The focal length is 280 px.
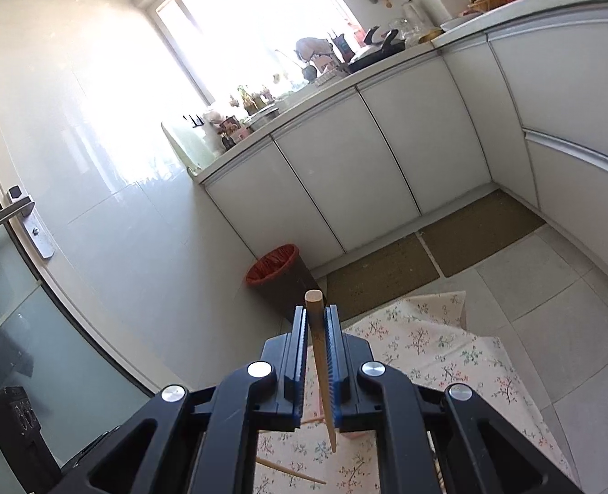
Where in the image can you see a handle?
(13,211)

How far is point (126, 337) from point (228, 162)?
86.8cm

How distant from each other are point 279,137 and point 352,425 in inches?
44.79

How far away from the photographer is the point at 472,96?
2.686 ft

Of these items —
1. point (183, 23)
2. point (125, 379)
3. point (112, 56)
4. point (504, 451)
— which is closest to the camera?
point (504, 451)

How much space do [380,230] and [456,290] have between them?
492mm

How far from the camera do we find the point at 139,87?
1012 millimetres

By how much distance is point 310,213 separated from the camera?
123.9 centimetres

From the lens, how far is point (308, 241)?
131.4 cm

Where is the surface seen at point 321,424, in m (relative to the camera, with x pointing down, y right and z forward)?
(0.349, 0.030, 0.470)

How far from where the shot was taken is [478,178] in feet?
3.541

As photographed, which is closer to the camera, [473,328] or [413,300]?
[413,300]

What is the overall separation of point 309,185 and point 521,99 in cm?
88.8

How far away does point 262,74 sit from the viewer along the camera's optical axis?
1.494 metres

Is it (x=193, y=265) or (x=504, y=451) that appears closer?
(x=504, y=451)

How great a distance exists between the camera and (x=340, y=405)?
0.067 m

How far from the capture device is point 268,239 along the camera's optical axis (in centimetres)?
132.4

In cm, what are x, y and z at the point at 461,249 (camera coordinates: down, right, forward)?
(0.9, 62.4, 99.0)
